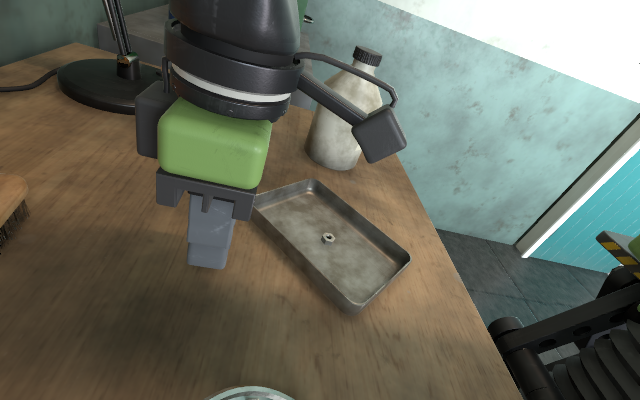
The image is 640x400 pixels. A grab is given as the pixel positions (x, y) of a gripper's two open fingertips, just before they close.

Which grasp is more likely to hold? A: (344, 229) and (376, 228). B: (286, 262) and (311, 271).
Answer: A

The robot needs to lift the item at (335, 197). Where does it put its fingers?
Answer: [[366, 287], [385, 307]]

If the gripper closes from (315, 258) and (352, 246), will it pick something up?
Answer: No

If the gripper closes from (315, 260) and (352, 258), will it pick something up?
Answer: No

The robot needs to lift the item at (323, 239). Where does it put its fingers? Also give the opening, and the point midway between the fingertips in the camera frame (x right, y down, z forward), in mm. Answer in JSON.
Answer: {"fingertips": [[311, 235], [341, 250]], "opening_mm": 37, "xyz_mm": [7, 47, 334]}

